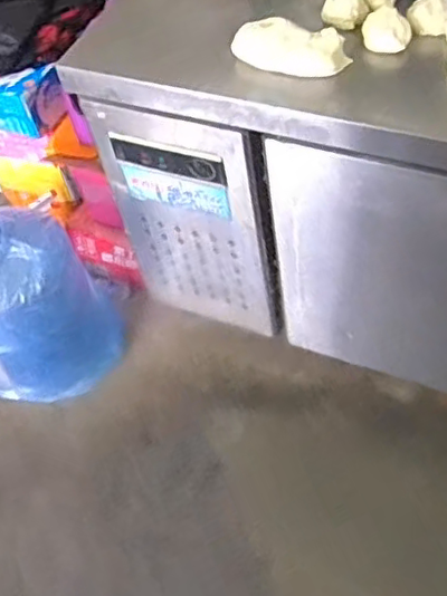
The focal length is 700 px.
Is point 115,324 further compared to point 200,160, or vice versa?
point 115,324

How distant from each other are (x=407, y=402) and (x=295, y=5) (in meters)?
0.839

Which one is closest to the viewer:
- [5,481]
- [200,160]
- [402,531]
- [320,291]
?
[200,160]

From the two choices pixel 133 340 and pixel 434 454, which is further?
pixel 133 340

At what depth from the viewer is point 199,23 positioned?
104.3 centimetres

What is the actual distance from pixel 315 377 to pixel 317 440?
0.137m

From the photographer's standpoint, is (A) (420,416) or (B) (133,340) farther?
(B) (133,340)

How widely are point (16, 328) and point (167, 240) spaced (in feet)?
1.106

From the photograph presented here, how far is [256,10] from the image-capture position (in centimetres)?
106.8

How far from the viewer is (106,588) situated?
1.386m

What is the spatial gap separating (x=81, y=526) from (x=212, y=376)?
0.401 metres

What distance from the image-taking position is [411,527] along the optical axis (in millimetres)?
1389

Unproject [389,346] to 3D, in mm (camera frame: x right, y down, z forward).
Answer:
(318, 89, 1352)

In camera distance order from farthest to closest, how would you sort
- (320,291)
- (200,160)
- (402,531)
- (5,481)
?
(5,481), (402,531), (320,291), (200,160)

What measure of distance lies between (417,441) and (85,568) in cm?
67.6

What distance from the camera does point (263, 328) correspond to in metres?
1.416

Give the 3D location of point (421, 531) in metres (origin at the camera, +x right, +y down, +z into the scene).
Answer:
(0.377, 0.434, 1.386)

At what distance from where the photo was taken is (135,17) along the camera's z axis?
1.063m

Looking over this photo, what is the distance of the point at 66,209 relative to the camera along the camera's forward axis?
5.445ft

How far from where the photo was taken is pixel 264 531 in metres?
1.420

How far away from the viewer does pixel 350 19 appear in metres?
0.950

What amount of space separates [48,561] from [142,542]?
6.88 inches

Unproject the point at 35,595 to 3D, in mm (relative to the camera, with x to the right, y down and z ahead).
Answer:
(-338, 529, 1387)
